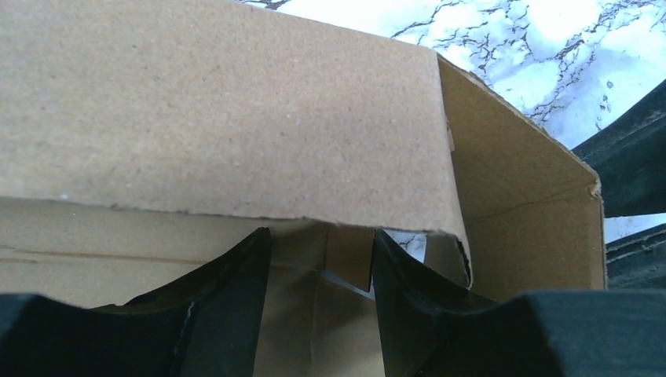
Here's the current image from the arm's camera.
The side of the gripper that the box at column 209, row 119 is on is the left.
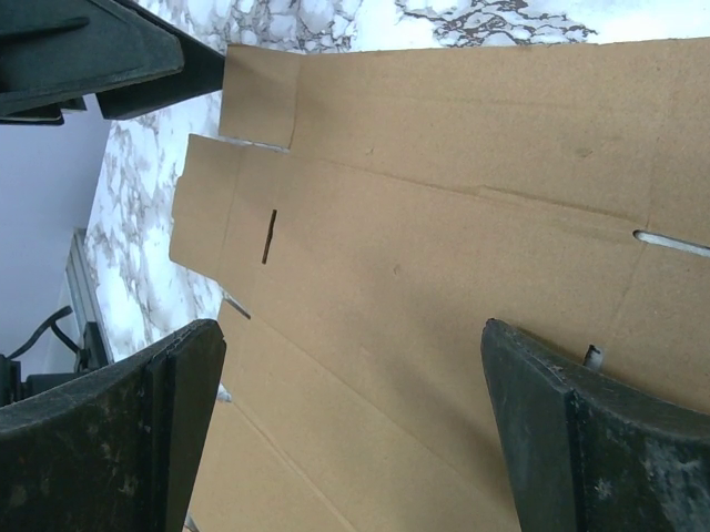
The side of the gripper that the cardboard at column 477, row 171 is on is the right.
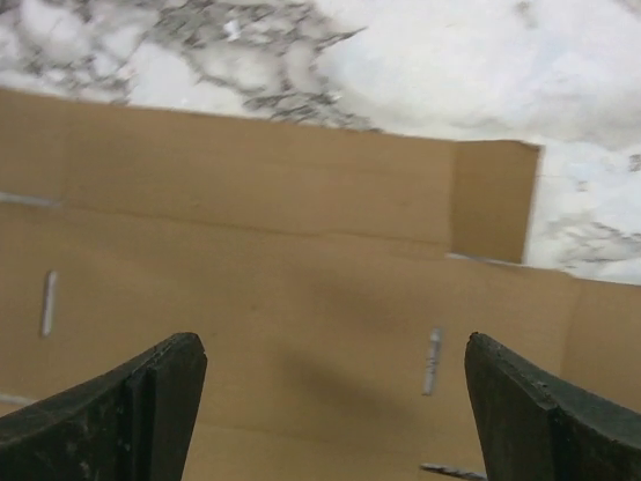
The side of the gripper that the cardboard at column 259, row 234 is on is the left.
